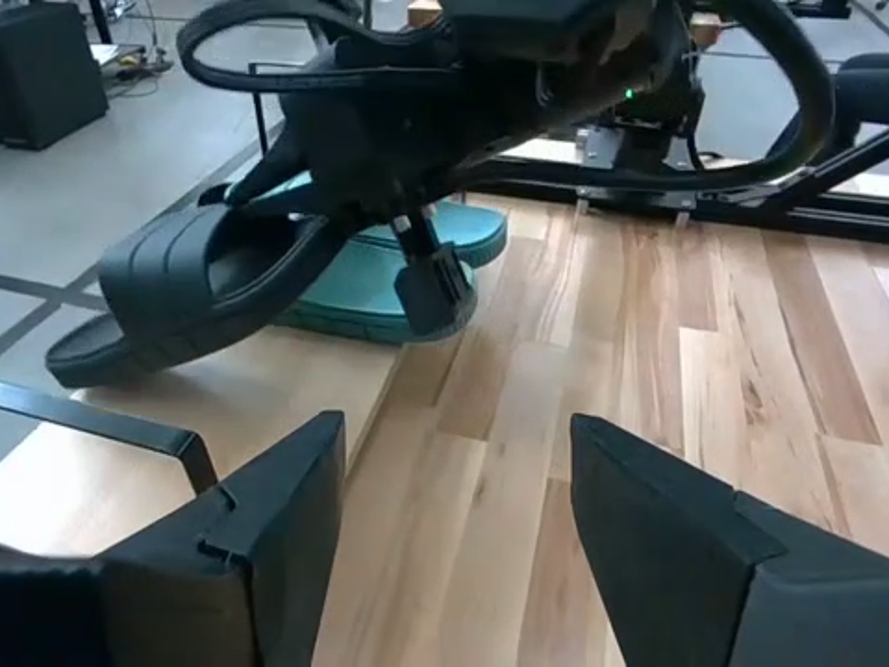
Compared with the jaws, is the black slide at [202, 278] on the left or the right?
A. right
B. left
B. left

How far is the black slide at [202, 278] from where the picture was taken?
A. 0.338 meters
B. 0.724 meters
A. 0.338 meters

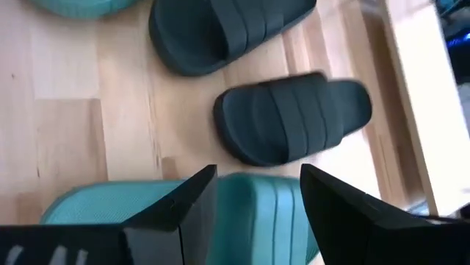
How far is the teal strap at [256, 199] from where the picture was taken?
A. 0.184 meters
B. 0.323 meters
A. 0.184 meters

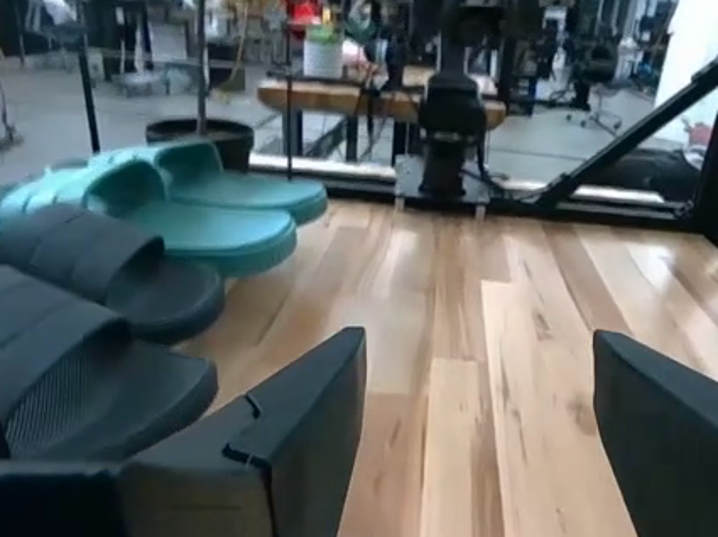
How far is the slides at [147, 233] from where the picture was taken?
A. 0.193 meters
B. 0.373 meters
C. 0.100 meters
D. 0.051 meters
B. 0.373 meters

